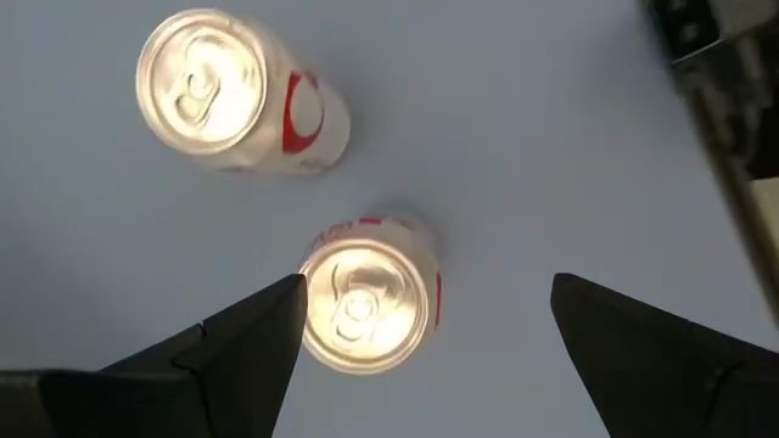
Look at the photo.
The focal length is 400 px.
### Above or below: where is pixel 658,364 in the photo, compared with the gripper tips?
Below

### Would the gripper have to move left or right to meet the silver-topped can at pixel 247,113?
left

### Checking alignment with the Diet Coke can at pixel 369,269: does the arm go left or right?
left

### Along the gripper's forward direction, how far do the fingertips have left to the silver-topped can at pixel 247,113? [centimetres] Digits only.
7.3

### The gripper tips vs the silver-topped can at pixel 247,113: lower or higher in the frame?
Lower

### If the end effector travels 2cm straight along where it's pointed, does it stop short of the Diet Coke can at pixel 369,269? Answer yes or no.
Yes

